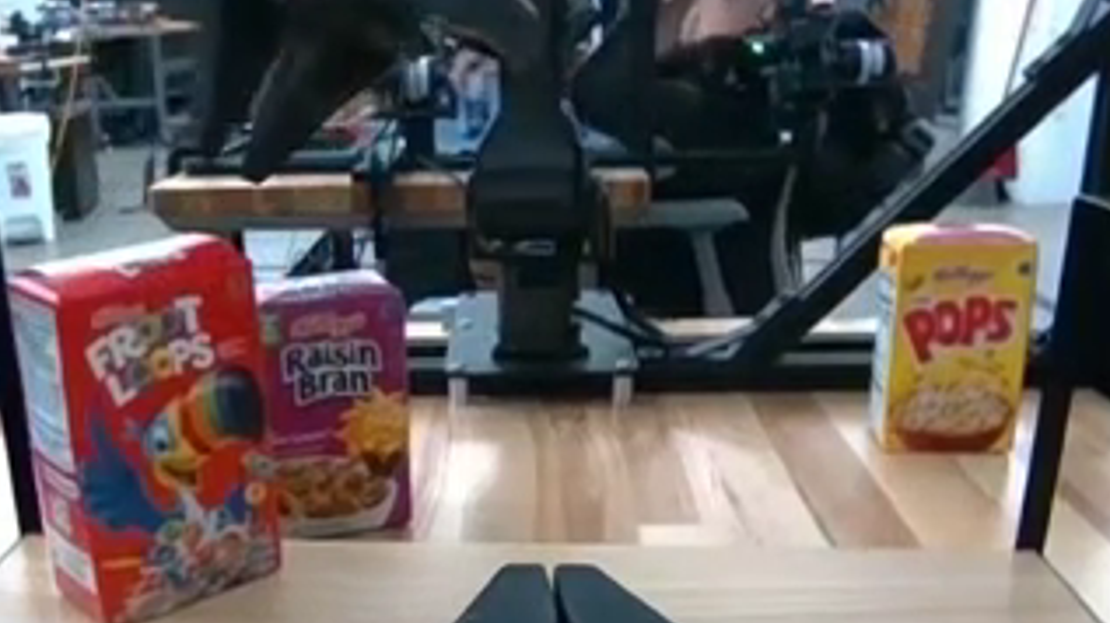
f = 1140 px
What's the minimum gripper opening that fits around the red cereal box @ [134, 320]?
=> The real-world width of the red cereal box @ [134, 320] is close to 0.080 m.
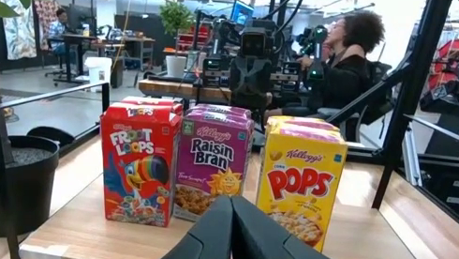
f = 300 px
What's the minimum gripper opening that fits around the red box @ [140, 127]?
=> The real-world width of the red box @ [140, 127] is close to 0.077 m.
